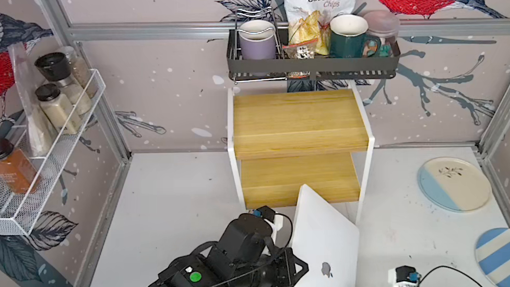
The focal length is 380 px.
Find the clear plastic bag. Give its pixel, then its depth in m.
(23, 56), 0.744 m
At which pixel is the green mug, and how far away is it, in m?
(348, 34), 0.811 m
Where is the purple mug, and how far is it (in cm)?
(258, 41), 82.2 cm
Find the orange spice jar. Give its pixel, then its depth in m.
(11, 165), 0.668 m
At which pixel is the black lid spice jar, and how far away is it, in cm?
(55, 104), 77.1 cm
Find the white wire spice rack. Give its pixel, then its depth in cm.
(21, 189), 66.6 cm
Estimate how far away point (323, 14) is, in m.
0.854
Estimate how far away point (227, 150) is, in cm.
74.5
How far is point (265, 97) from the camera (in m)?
0.906
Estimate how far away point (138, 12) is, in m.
0.926
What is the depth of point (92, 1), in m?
0.912
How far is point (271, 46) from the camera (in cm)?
83.8
